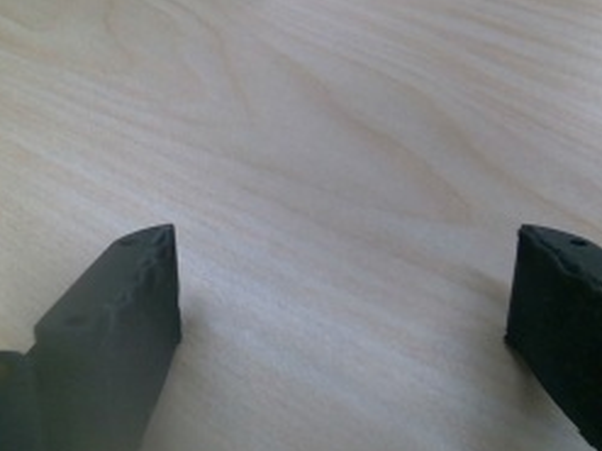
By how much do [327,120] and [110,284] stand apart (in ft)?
0.261

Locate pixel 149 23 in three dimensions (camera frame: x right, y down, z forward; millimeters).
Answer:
(-43, -58, 151)

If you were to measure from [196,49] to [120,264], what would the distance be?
8.9 centimetres

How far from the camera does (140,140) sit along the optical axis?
13.1 cm

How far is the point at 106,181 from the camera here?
0.409ft

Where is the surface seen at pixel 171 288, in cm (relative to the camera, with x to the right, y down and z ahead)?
(-2.1, 1.0, 8.6)

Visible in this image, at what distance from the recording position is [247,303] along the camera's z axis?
4.33 inches

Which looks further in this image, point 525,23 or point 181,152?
point 525,23

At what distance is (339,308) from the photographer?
109mm

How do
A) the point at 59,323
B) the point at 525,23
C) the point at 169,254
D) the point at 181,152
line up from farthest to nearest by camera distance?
1. the point at 525,23
2. the point at 181,152
3. the point at 169,254
4. the point at 59,323

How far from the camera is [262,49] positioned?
0.145 meters

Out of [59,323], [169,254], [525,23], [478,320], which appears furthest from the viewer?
[525,23]

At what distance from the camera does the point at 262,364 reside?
0.104 m

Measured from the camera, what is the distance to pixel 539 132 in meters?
0.131

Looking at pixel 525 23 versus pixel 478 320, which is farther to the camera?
pixel 525 23

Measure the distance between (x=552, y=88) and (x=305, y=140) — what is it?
6.6 centimetres

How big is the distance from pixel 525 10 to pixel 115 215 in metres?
0.126

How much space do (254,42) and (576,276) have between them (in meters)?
0.106

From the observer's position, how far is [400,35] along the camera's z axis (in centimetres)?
14.8

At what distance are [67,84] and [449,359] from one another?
0.117 m

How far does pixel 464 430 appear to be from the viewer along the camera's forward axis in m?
0.098

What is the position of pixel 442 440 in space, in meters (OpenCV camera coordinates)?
(0.026, 0.039, 0.097)
